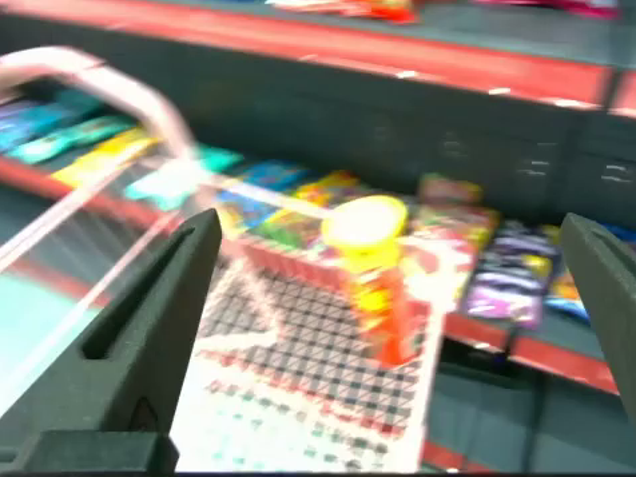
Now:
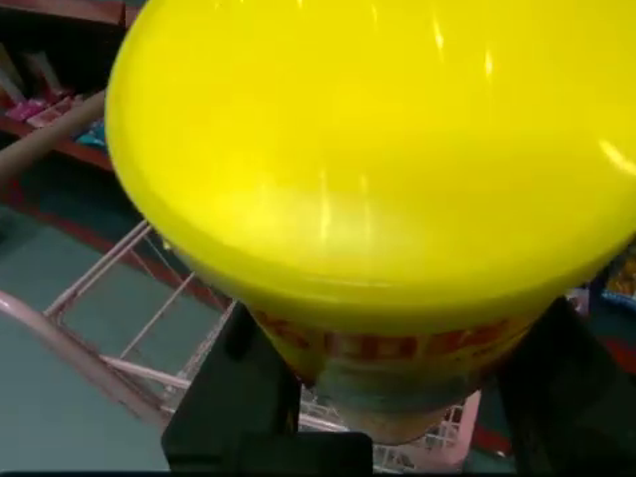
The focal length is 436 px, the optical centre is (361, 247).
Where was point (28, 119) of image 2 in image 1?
out of view
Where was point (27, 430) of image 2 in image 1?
out of view
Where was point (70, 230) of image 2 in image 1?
out of view
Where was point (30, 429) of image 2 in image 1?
out of view
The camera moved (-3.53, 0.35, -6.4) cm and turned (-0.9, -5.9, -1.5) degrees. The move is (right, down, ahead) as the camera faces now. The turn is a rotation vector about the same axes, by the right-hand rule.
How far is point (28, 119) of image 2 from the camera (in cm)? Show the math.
Match in image 1: out of view, so can't triangulate
Depth ≈ 135.2 cm
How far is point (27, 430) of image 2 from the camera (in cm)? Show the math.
Match in image 1: out of view, so can't triangulate
Depth ≈ 120.5 cm
